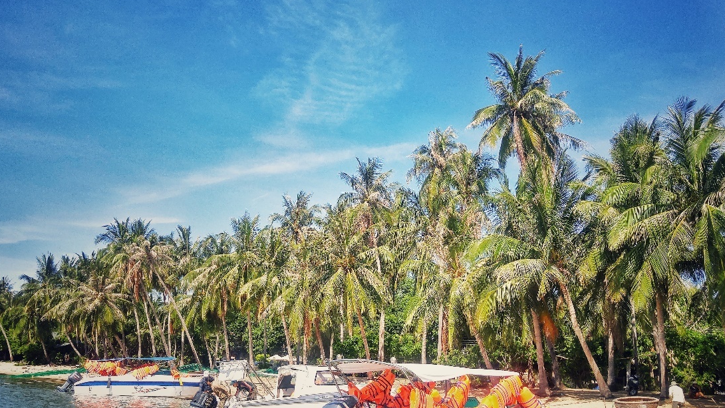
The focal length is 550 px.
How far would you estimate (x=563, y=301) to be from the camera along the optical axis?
26.4m

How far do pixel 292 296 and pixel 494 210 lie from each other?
671 inches

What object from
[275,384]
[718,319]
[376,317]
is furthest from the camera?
[376,317]

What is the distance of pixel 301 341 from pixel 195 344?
20243 mm

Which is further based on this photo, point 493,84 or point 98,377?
point 98,377

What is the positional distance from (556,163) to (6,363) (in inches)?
3140

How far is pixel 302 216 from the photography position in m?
52.1

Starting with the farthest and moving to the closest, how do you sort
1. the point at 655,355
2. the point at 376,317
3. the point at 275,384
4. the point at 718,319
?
the point at 376,317, the point at 275,384, the point at 655,355, the point at 718,319

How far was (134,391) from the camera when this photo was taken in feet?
138

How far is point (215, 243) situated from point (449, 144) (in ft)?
95.5

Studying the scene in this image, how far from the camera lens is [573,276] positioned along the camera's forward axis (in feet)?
85.2

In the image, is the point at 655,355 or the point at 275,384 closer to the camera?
the point at 655,355

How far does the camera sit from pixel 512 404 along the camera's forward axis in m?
18.0

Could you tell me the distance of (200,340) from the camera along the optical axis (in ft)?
227

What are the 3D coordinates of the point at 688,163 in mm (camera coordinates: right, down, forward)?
(13107, -1640, 21658)

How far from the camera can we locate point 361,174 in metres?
47.8

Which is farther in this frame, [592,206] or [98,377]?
[98,377]

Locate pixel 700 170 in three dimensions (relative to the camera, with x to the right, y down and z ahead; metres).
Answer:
(13.41, -1.35, 21.33)

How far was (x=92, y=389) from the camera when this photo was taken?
1664 inches

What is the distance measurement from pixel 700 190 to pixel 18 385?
55.5 meters

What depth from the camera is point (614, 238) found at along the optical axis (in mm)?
21482

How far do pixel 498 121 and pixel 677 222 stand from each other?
16.2 metres

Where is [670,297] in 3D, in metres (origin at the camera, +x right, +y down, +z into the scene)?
(13.21, 4.02, 22.99)
